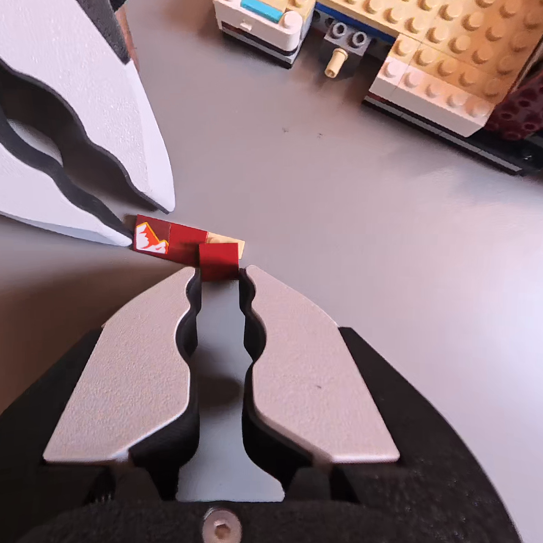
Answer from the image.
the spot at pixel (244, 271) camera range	12.2 centimetres
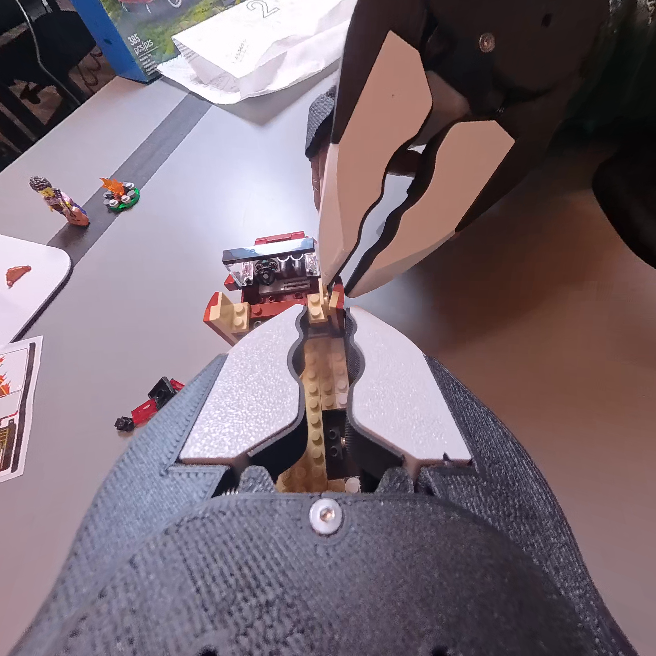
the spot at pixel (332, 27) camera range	32.9 centimetres
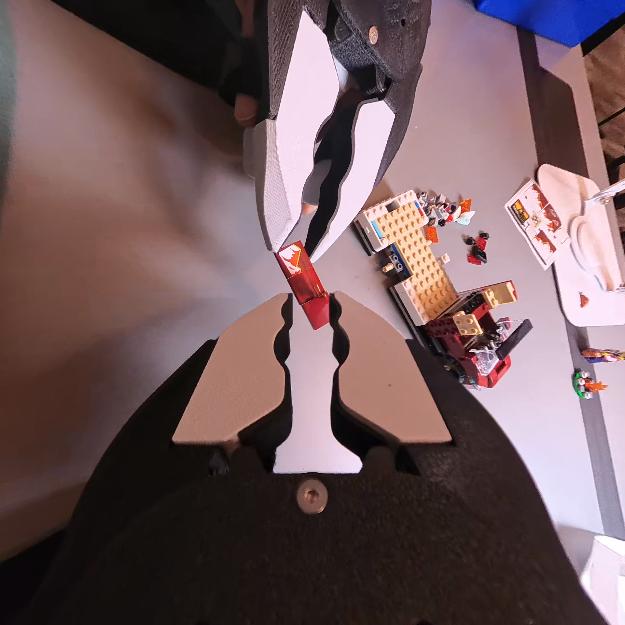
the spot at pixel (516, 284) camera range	30.6 centimetres
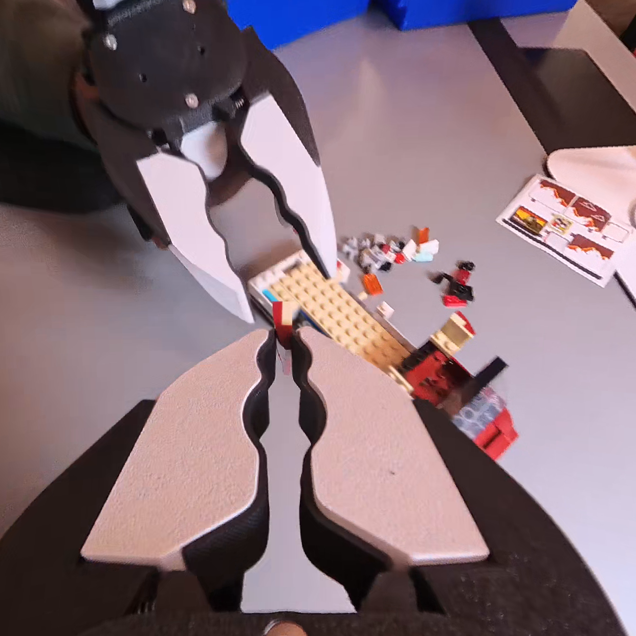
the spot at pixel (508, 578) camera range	5.9 centimetres
